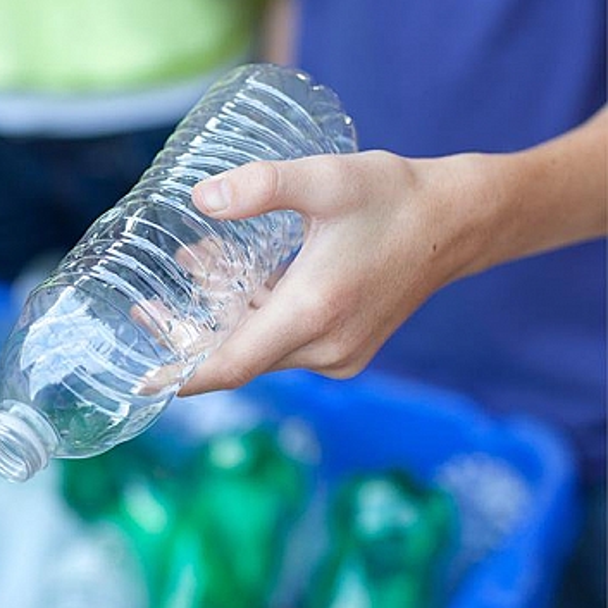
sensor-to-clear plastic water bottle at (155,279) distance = 70 centimetres
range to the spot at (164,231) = 70 centimetres
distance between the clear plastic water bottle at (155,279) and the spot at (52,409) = 6 centimetres
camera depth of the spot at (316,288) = 67 centimetres
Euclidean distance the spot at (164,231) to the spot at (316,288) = 6 centimetres
